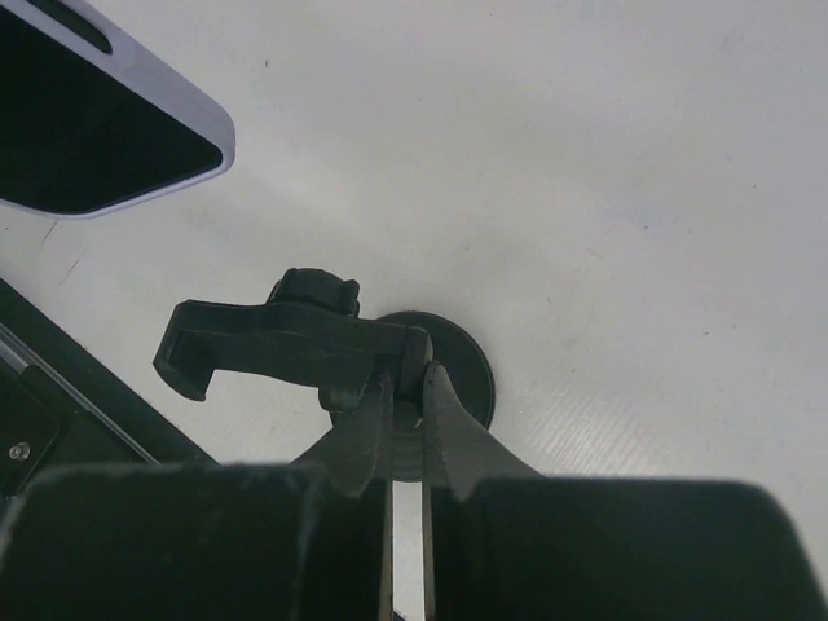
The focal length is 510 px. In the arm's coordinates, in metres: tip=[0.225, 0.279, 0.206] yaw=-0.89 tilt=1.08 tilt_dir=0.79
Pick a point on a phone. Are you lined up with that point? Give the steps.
Phone: pixel (108, 132)
Spot straight below the gripper: (468, 395)
Error right in the image: about -0.057 m
Error up in the image: about 0.052 m
Image right, in the arm's axes = (cos(yaw), sin(yaw)) = (cos(-0.89), sin(-0.89)) = (0.629, -0.777)
Image up, in the arm's axes = (-sin(yaw), cos(yaw)) = (0.777, 0.629)
Move = error right * image right + error up * image up = -0.057 * (0.629, -0.777) + 0.052 * (0.777, 0.629) = (0.005, 0.077) m
Goal = tip + move = (0.225, 0.279) + (0.005, 0.077) = (0.230, 0.356) m
Length of the move = sqrt(0.005^2 + 0.077^2) = 0.077 m
Lined up (within 0.02 m)? 0.077 >= 0.02, so no
